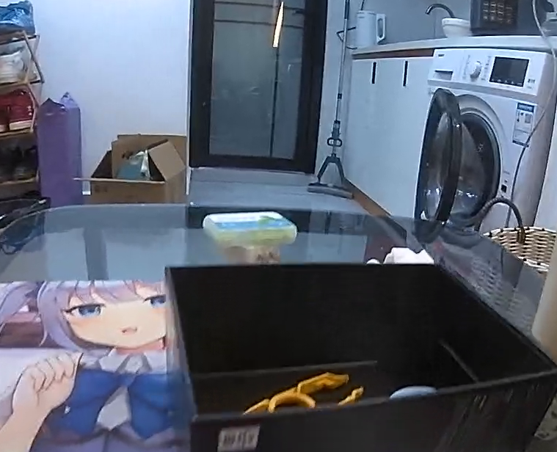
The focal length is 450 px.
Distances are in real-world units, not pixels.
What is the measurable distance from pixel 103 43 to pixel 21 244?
5.502 ft

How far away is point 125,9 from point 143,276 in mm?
1818

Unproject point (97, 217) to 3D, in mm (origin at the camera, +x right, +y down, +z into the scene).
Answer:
(-229, -17, 547)

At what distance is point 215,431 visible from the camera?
0.428ft

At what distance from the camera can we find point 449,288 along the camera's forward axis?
27.0 cm

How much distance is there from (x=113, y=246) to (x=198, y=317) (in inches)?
9.67

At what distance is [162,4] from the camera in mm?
1814

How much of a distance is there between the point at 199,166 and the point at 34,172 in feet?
3.806

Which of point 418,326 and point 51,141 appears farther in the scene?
point 51,141

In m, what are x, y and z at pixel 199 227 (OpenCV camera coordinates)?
(-0.093, 0.001, 0.534)

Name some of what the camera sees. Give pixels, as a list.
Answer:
- yellow plastic clip (302,396)
- black divided box (357,402)

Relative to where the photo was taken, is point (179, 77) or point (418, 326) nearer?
point (418, 326)

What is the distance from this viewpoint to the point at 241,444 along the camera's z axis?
135mm

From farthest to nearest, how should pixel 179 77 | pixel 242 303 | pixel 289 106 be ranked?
pixel 289 106, pixel 179 77, pixel 242 303

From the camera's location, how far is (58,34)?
5.737 ft

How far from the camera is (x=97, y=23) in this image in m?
1.773

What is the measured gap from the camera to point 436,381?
26.8cm

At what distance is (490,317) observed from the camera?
0.763 feet
